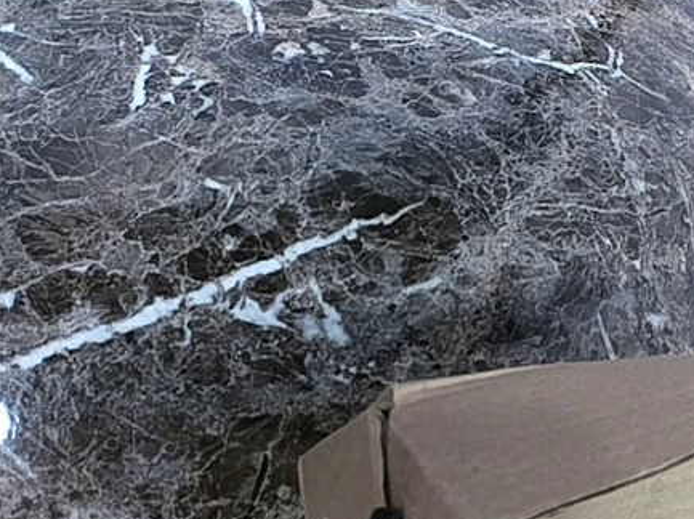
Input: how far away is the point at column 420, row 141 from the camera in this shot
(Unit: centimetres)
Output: 24.8 centimeters
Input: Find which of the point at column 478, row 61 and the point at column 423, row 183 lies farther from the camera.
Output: the point at column 478, row 61
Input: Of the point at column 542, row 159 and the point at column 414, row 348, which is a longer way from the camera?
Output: the point at column 542, row 159
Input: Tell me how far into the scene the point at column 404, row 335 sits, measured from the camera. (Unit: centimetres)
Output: 21.0 centimeters
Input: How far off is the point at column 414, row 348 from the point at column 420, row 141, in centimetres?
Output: 9.7 centimeters
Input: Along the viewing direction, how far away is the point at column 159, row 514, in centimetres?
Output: 16.4 centimeters
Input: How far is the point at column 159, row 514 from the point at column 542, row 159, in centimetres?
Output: 23.4 centimeters
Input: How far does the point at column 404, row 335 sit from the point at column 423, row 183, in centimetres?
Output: 7.1 centimeters
